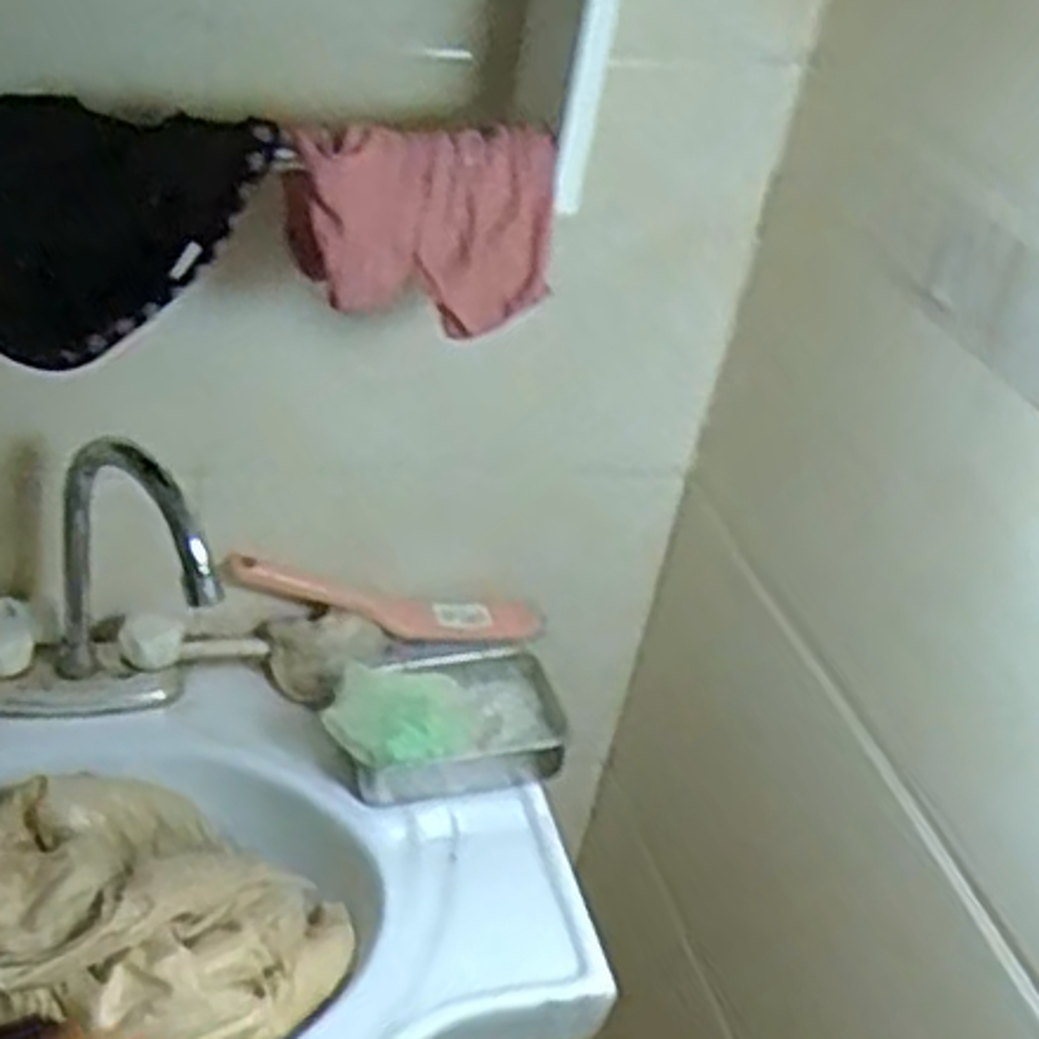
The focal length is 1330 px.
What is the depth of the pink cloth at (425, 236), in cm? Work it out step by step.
Edge pixels: (287, 229), (552, 229)
Real span ≈ 14.4 cm
Span in pixels = 552 - 287 = 265 px
Depth = focal length × real span / span in pixels = 1330 × 14.4 / 265 = 72.3 cm
